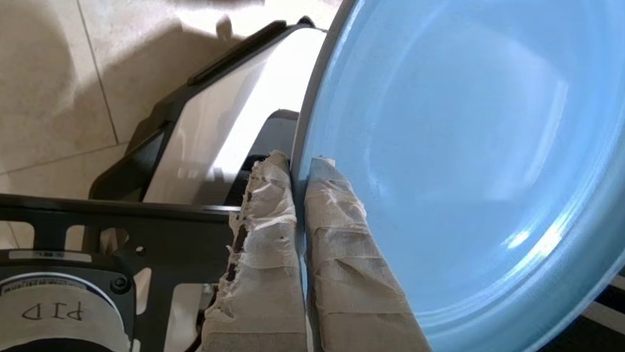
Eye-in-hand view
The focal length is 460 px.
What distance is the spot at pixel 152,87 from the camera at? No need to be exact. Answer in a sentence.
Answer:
As far as I can tell, the spot at pixel 152,87 is 67cm from the camera.
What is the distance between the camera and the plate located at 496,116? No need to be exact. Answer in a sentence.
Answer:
In camera coordinates, the plate located at 496,116 has a depth of 20cm.
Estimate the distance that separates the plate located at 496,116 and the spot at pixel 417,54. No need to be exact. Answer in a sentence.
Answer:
As the crow flies, the plate located at 496,116 to the spot at pixel 417,54 is 5cm.
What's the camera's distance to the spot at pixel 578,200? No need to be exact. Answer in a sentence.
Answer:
The picture puts the spot at pixel 578,200 at a depth of 23cm.
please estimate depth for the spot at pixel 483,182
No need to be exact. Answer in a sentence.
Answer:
As far as I can tell, the spot at pixel 483,182 is 21cm from the camera.
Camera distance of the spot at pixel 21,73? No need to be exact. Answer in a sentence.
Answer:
The distance between the lens and the spot at pixel 21,73 is 58cm.
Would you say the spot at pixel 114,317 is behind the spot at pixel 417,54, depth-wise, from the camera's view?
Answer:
Yes
